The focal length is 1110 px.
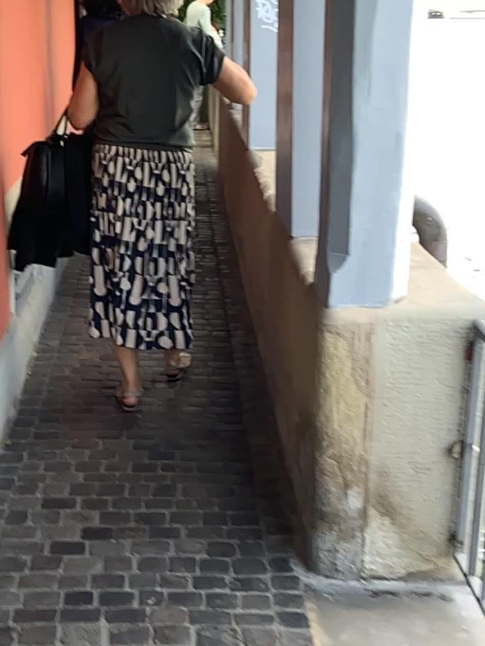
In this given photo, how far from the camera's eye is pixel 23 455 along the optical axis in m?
3.65

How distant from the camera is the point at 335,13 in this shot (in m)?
2.65

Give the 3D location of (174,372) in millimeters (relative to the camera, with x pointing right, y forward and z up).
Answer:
(-269, 4371, -195)

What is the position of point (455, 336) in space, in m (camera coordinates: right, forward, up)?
(0.54, 2.83, -0.03)

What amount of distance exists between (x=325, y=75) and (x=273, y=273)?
4.93 ft

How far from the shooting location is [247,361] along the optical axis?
13.8 feet

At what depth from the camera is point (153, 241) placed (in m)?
3.97

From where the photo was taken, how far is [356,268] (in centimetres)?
277

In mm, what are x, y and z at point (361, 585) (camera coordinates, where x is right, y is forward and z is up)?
(318, 2954, -700)

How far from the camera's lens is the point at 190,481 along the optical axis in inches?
139

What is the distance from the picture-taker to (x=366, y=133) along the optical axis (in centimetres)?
267

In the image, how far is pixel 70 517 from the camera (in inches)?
127

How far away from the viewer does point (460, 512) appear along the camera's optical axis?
111 inches
